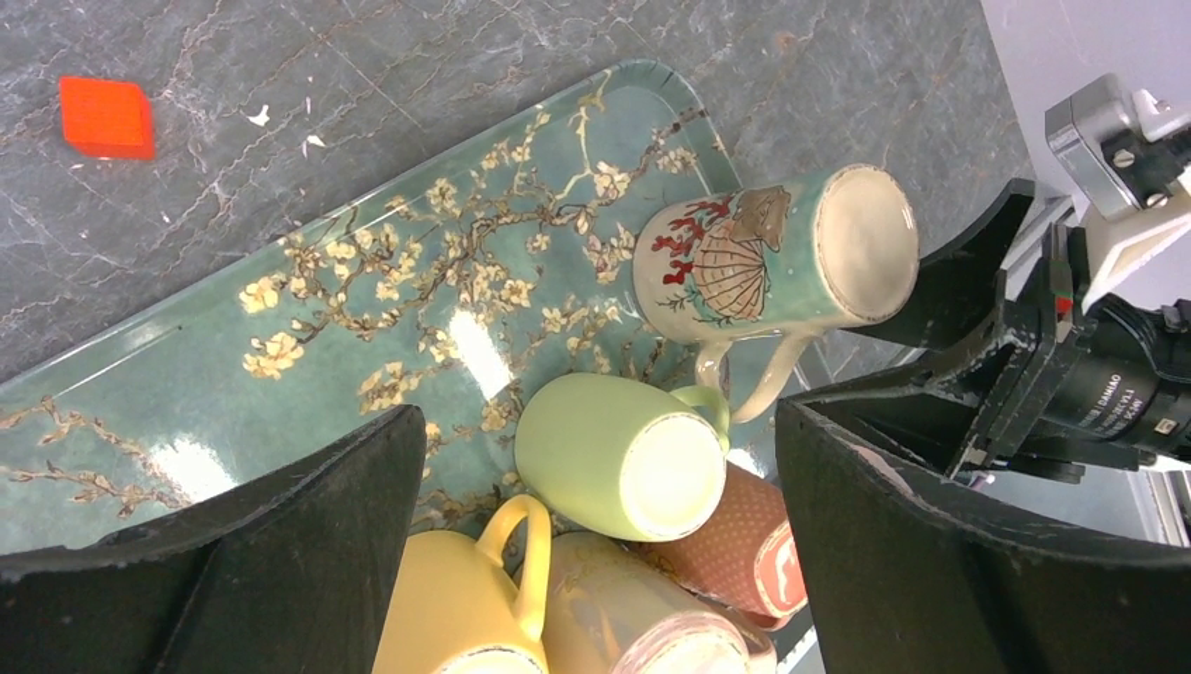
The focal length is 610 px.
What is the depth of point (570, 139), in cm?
35.9
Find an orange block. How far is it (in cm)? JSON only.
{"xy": [106, 106], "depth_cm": 24.1}
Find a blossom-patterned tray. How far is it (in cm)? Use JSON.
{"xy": [444, 294], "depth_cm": 32.4}
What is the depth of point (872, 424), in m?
0.272
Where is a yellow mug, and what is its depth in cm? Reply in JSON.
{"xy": [465, 621], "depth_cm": 24.3}
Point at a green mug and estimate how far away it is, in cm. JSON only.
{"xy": [618, 452], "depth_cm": 26.5}
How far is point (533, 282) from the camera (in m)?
0.347
